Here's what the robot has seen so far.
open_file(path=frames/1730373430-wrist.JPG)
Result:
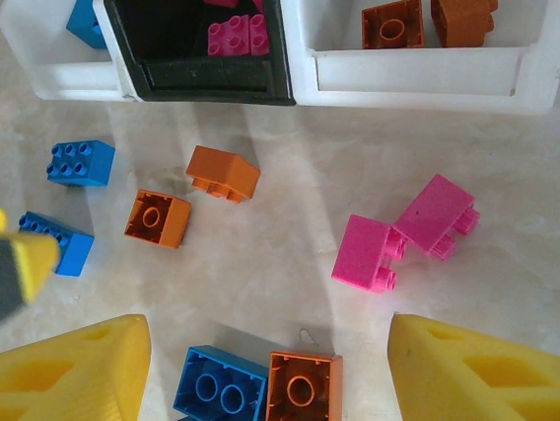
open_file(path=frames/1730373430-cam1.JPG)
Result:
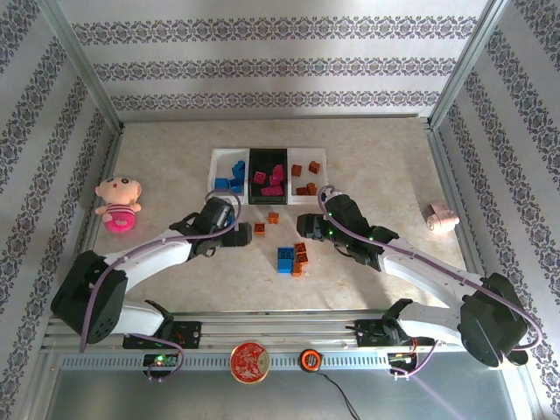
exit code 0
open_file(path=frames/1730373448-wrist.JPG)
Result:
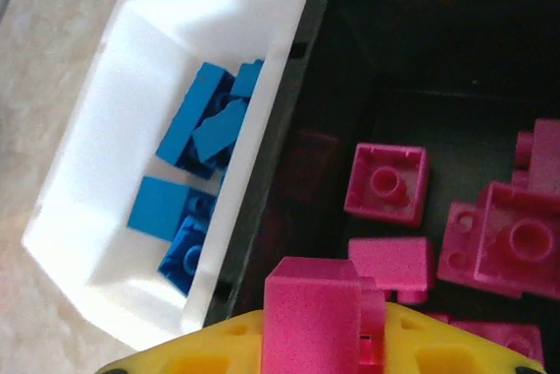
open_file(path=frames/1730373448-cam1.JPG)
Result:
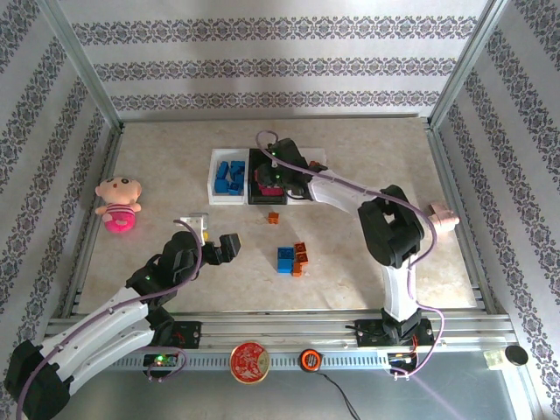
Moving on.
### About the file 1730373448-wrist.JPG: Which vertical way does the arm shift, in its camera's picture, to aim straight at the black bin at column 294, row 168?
up

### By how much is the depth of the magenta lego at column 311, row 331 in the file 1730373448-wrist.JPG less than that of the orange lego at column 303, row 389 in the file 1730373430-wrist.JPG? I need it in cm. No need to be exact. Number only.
12

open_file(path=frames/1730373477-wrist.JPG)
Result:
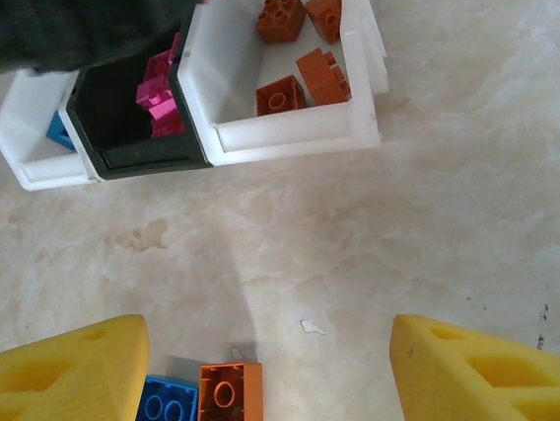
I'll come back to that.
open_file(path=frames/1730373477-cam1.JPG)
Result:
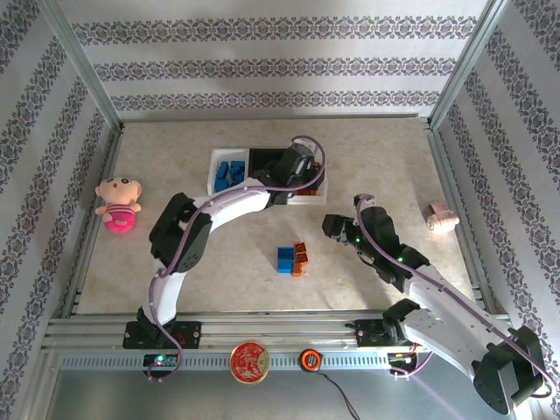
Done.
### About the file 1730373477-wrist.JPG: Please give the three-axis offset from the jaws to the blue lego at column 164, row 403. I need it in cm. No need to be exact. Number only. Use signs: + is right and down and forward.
-6, 15, 8

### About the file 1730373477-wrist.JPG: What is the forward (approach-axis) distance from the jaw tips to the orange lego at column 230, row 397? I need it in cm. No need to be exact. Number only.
8

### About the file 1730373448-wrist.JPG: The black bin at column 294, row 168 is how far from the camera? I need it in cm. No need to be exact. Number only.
14

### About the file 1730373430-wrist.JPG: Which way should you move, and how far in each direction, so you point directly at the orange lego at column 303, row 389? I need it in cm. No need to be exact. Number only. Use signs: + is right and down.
2, 9

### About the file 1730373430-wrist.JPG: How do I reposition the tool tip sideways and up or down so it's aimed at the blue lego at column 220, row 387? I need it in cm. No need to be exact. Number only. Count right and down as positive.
-2, 10

